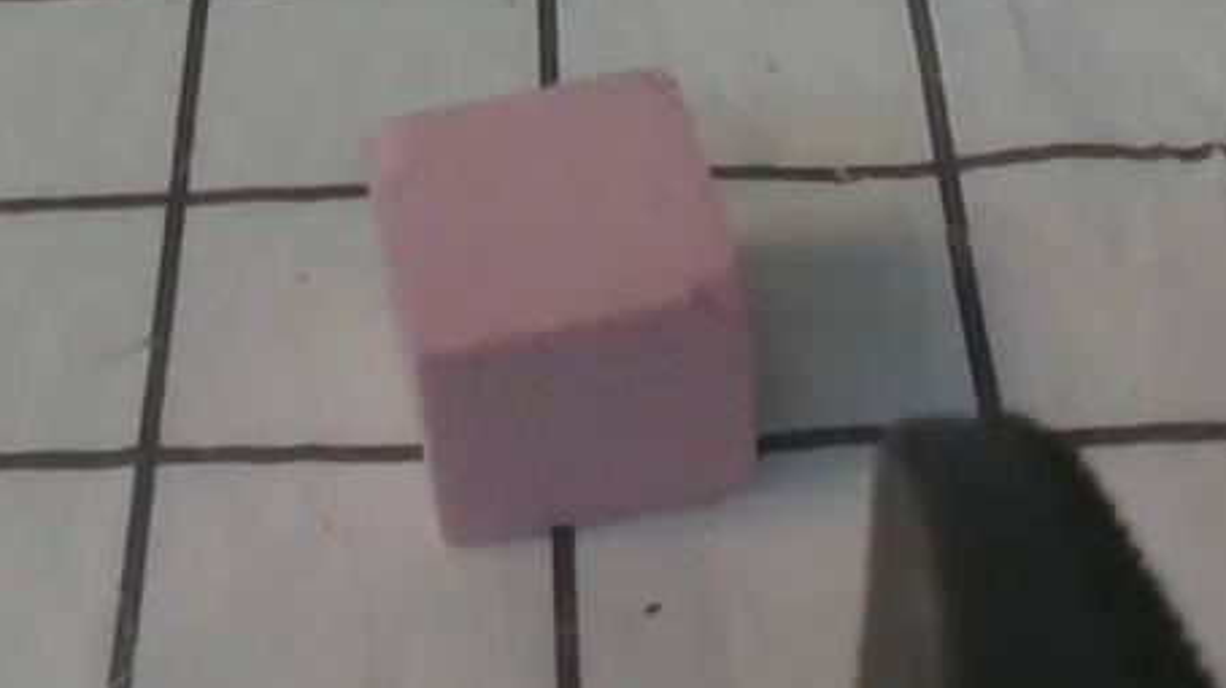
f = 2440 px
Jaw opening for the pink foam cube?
about 3.5 centimeters

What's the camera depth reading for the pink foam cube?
about 24.6 centimeters

